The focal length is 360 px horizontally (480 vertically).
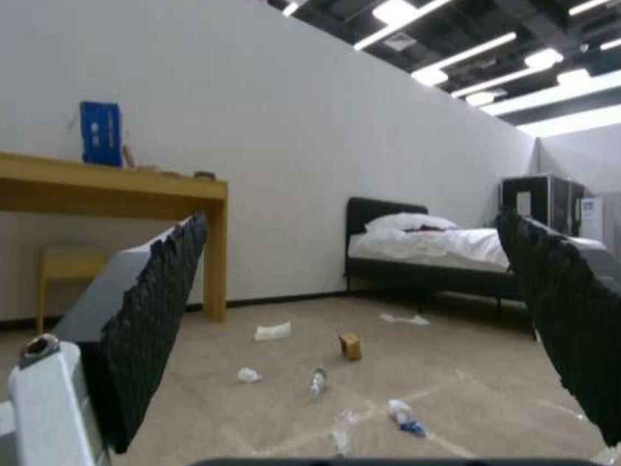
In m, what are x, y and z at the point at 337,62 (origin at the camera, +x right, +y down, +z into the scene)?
(0.299, -1.377, 3.838)

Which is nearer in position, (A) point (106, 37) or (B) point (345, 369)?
(B) point (345, 369)

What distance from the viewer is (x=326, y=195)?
3.73 metres

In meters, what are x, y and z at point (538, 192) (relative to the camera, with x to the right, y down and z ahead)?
(3.507, -0.465, 5.305)

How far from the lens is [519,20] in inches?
244.84

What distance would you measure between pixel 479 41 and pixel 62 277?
7746mm

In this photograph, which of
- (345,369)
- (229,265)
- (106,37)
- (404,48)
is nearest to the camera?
(345,369)

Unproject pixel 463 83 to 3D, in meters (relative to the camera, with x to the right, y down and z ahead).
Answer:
(3.681, -2.692, 8.389)

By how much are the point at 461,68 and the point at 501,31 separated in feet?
3.77

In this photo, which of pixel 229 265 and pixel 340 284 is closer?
pixel 229 265

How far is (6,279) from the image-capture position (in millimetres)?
2300

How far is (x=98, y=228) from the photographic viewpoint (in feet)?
8.53

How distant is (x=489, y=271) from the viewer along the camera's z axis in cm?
261.3

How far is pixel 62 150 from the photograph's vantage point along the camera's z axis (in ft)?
8.02

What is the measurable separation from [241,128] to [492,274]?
224.4 cm

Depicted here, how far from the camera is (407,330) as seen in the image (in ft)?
8.19

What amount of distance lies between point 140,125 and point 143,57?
38.8cm

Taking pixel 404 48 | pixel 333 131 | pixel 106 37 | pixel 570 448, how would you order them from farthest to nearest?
pixel 404 48, pixel 333 131, pixel 106 37, pixel 570 448

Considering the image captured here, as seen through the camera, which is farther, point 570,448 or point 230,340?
point 230,340

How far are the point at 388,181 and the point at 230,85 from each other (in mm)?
2049

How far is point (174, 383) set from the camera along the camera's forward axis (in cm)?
156.0

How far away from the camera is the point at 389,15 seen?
6519mm

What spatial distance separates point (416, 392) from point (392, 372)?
22.7 cm
